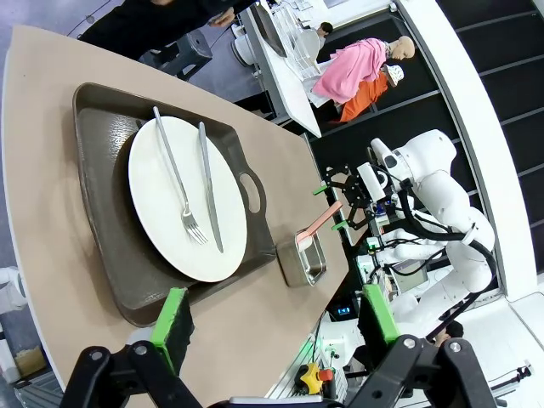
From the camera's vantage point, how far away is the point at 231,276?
1.562 feet

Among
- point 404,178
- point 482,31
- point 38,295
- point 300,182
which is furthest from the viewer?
point 482,31

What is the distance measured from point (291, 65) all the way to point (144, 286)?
175.8 centimetres

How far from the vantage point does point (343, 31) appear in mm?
4699

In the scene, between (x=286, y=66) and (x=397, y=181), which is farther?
(x=286, y=66)

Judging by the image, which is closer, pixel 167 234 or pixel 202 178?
pixel 167 234

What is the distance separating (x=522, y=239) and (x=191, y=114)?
5018mm

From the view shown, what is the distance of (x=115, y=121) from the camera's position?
36.5cm

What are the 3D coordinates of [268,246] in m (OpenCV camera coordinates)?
(-0.006, 0.076, 0.615)

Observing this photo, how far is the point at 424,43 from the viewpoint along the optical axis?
4.078 meters

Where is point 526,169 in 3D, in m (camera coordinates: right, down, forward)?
(3.859, -0.593, 3.497)

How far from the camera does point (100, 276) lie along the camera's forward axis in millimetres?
284

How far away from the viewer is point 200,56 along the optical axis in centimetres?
170.7

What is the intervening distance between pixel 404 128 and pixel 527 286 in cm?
328.4

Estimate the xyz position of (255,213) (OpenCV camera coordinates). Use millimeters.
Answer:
(-32, 10, 624)

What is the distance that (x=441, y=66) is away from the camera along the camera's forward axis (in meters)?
3.986

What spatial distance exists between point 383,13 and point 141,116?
5.499 metres

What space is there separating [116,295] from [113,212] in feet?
0.329

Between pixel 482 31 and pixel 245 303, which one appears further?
pixel 482 31

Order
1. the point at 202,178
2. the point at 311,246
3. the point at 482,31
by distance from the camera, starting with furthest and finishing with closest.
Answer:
the point at 482,31, the point at 311,246, the point at 202,178

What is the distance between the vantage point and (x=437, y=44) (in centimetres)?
395.5

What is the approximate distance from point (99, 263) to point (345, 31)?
18.388 ft

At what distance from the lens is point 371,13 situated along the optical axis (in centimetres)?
432.5
